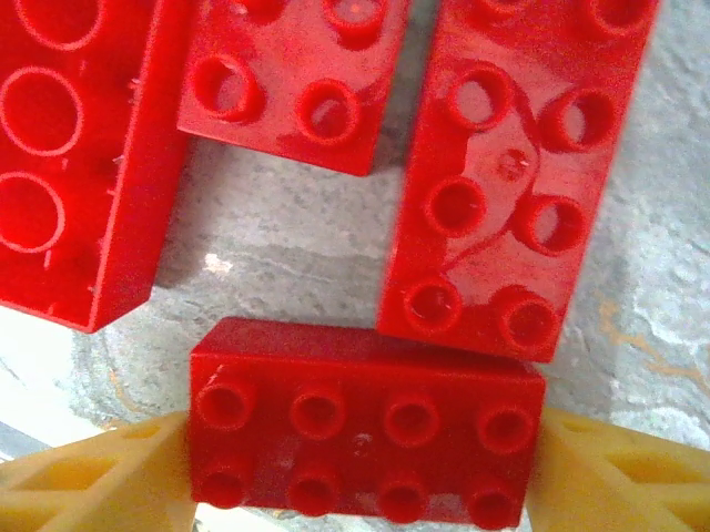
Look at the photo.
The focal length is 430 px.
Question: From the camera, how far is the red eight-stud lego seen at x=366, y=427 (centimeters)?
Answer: The depth is 7.8cm.

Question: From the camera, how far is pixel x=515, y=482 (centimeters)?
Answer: The depth is 8.0cm.

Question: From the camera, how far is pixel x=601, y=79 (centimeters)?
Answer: The depth is 6.5cm.

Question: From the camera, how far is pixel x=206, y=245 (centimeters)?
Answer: The depth is 9.1cm.

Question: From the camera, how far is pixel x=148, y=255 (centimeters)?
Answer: The depth is 8.3cm.

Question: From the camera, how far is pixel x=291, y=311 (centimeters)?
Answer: The depth is 9.4cm.

